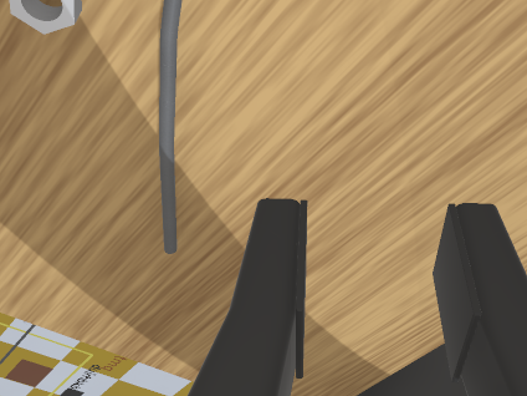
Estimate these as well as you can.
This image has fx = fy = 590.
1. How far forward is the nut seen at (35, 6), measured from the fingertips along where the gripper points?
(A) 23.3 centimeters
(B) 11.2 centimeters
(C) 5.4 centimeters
B
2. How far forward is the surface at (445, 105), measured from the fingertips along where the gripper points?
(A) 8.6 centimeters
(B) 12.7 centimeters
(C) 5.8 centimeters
B
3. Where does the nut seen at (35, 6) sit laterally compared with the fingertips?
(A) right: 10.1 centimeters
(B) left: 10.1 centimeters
B
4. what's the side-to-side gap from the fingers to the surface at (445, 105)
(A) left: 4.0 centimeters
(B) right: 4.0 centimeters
B
